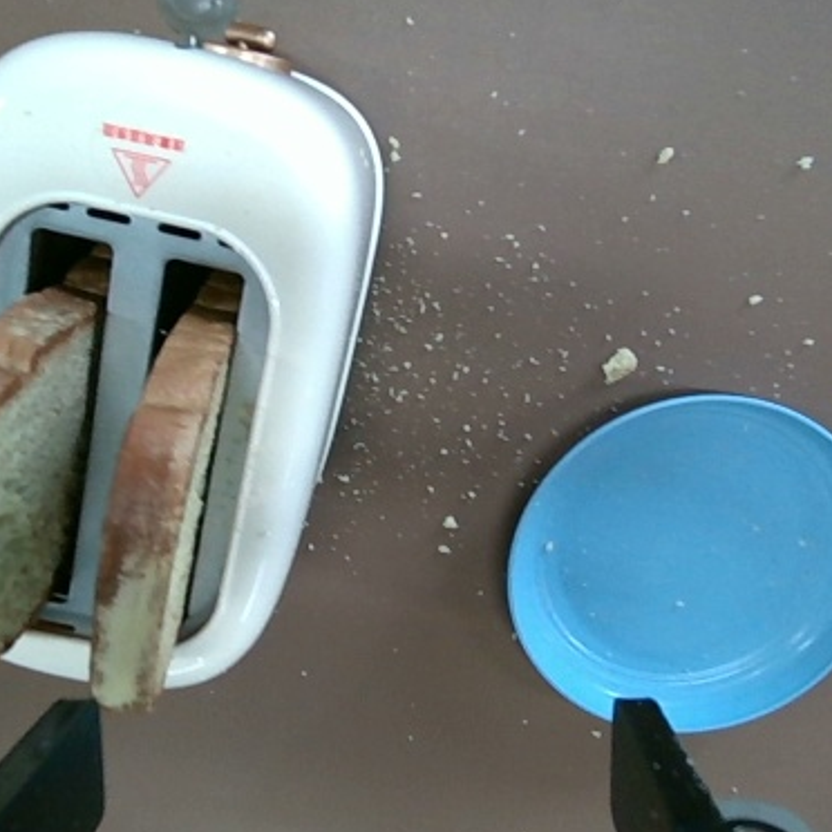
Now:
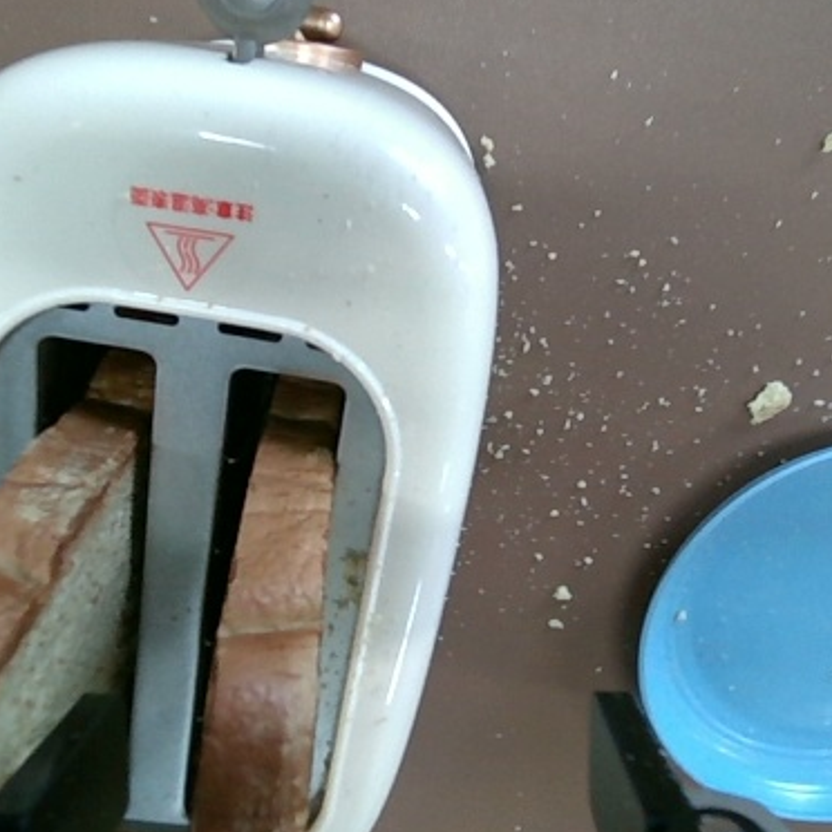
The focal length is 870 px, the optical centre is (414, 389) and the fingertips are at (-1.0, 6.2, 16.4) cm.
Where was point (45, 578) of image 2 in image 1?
[26, 369]
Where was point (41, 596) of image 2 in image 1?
[22, 377]
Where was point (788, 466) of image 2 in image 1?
[630, 413]
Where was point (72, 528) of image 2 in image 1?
[46, 343]
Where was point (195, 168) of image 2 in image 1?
[147, 113]
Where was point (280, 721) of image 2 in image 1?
[170, 448]
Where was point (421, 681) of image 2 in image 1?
[296, 511]
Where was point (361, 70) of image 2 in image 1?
[290, 74]
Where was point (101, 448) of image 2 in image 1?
[70, 307]
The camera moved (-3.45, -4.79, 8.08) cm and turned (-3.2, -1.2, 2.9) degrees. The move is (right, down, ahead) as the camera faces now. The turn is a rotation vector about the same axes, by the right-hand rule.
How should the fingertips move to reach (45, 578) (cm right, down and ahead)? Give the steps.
In image 1: (26, 369)
Lens distortion: small
Corrected for the turn = (26, 369) rotated by (3.2, 1.2, -2.9) degrees = (45, 340)
Shift in y = 340 - 578 = -238 px
Pixels from centre = 340 - 389 = -49 px
Depth = (focal length * move down - pixels from centre * move ahead) / shift = (870 * (-4.79) - (-49) * 8.08) / (-238) = (-4167.3 - (-395.92)) / (-238) = -3771.38 / (-238) = 15.8 cm
Right of the camera = (x - centre x) * depth / focal length = (45 - 414) * 15.8 / 870 = -6.7 cm
Down from the camera = (y - centre y) * depth / focal length = (578 - 389) * 15.8 / 870 = 3.4 cm
Offset = (right, down, depth) - fingertips = (-6.7, 3.4, 15.8) - (-1.0, 6.2, 16.4) = (-5.7, -2.8, -0.6) cm
Would the fingertips close on that exact spot? no
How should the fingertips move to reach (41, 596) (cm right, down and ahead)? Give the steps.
In image 1: (22, 377)
Lens distortion: small
Corrected for the turn = (22, 377) rotated by (3.2, 1.2, -2.9) degrees = (42, 348)
Shift in y = 348 - 596 = -248 px
Pixels from centre = 348 - 389 = -41 px
Depth = (focal length * move down - pixels from centre * move ahead) / shift = (870 * (-4.79) - (-41) * 8.08) / (-248) = (-4167.3 - (-331.28)) / (-248) = -3836.02 / (-248) = 15.5 cm
Right of the camera = (x - centre x) * depth / focal length = (41 - 414) * 15.5 / 870 = -6.6 cm
Down from the camera = (y - centre y) * depth / focal length = (596 - 389) * 15.5 / 870 = 3.7 cm
Offset = (right, down, depth) - fingertips = (-6.6, 3.7, 15.5) - (-1.0, 6.2, 16.4) = (-5.6, -2.5, -0.9) cm
Would the fingertips close on that exact spot? no
